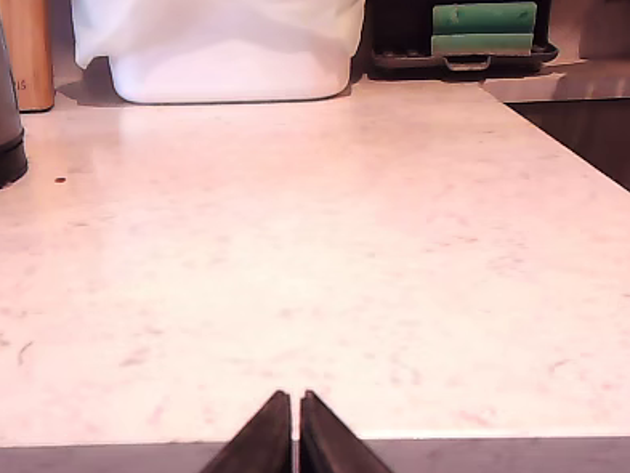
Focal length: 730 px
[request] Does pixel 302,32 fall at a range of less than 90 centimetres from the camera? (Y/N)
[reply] Y
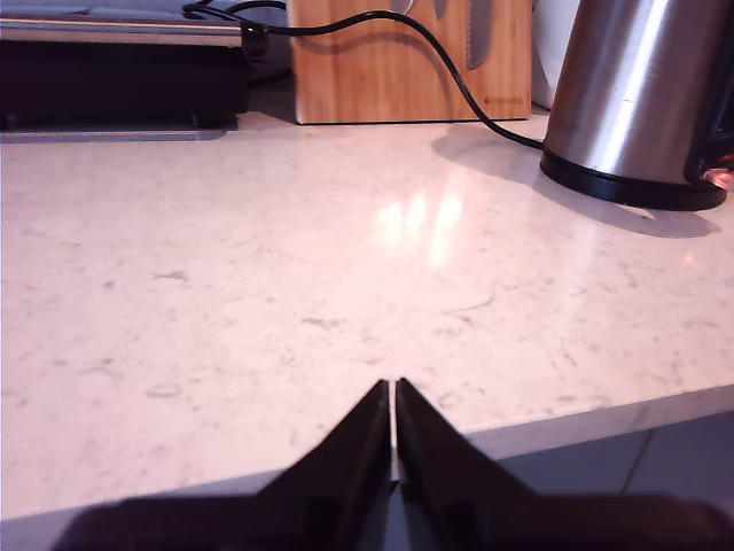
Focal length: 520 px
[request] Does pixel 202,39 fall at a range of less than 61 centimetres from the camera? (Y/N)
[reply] Y
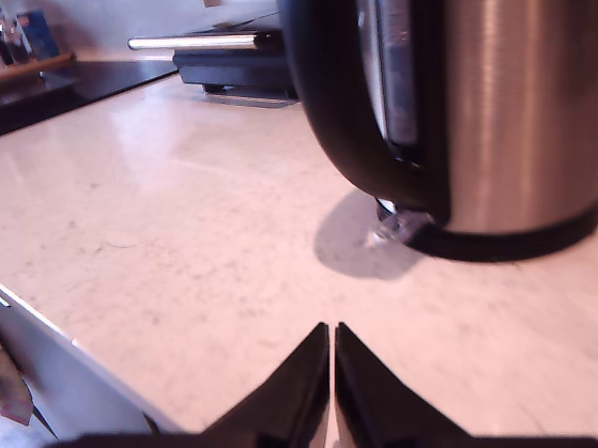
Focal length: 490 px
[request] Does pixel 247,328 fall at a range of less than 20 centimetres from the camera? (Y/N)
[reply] N
